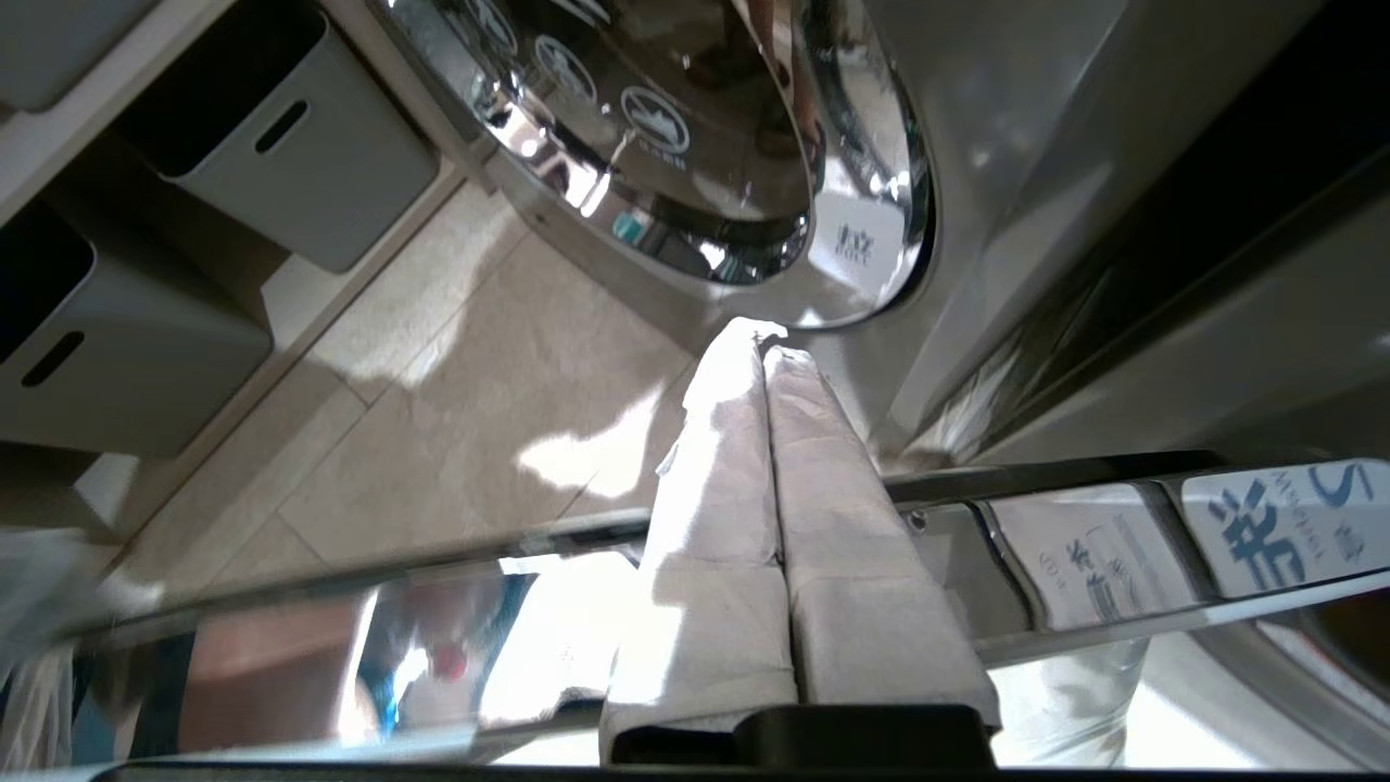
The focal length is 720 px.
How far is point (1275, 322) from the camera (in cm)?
30.8
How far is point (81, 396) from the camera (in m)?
1.12
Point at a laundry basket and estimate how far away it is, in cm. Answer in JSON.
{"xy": [267, 126], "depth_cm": 109.9}
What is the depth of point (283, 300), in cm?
136.4
